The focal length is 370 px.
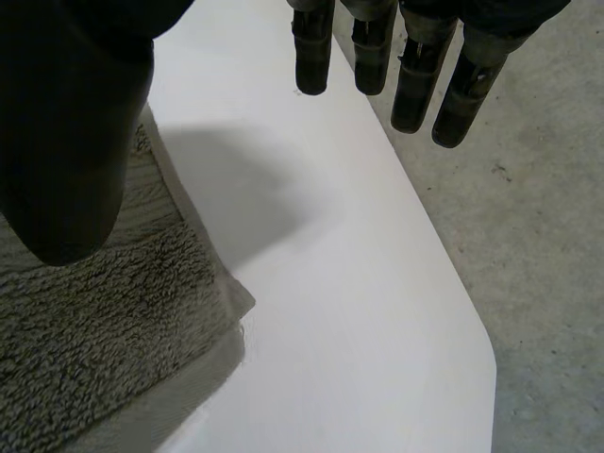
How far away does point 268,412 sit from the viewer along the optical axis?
178mm

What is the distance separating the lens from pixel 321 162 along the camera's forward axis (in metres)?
0.328

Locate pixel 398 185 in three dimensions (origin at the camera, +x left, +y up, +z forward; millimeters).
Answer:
(-123, 47, 456)

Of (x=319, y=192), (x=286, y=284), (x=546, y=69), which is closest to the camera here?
(x=286, y=284)

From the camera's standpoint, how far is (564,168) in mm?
427

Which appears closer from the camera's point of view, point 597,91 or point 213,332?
point 213,332

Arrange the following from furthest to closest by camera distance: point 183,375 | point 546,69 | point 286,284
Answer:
point 546,69 > point 286,284 > point 183,375

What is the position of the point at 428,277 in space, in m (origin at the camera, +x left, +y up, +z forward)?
(-0.146, -0.061, 0.418)

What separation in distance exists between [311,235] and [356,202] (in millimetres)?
94

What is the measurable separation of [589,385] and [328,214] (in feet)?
1.483

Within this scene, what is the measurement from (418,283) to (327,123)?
0.190 metres

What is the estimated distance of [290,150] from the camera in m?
0.297

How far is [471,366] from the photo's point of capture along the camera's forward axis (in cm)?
42.6

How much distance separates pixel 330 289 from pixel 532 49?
1.214 feet

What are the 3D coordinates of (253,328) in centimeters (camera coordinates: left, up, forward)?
(2.3, -5.5, 19.3)

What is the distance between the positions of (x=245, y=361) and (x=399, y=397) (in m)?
0.155

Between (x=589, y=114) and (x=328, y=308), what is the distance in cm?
37.8

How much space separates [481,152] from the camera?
46.4cm

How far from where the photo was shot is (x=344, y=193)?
0.336 metres

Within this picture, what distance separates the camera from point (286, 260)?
236 millimetres

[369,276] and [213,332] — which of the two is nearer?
[213,332]

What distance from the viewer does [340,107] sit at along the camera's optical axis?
0.411 meters

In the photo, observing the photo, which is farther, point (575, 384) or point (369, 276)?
point (575, 384)
